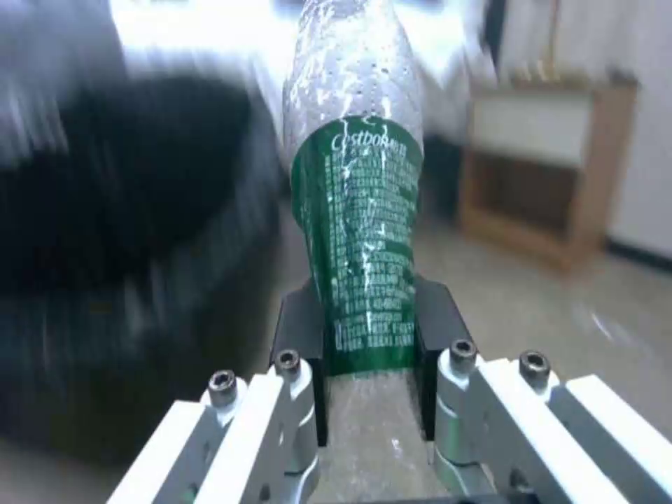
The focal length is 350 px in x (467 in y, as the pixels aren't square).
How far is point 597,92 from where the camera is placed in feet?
2.996

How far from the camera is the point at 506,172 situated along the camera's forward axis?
4.572 ft

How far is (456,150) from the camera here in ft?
4.479

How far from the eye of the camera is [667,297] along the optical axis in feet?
3.254

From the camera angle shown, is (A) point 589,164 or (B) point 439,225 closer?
(A) point 589,164

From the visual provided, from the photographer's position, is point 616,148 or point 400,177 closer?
point 400,177

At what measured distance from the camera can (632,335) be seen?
0.844 meters

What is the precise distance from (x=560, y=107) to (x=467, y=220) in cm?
43.1

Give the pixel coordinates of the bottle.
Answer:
(358, 211)

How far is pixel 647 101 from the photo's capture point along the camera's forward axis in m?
1.084

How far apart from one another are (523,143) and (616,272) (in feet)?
1.464

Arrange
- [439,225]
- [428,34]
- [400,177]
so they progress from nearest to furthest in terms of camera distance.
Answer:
1. [400,177]
2. [428,34]
3. [439,225]

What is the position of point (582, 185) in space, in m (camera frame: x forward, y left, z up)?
(0.988, -0.714, 0.137)

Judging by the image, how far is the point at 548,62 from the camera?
1.102m

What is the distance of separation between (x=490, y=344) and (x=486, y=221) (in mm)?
550

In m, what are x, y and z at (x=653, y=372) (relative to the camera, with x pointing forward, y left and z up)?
(0.739, -0.689, -0.202)

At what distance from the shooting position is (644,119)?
109.7 centimetres

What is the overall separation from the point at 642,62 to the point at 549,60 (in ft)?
0.926
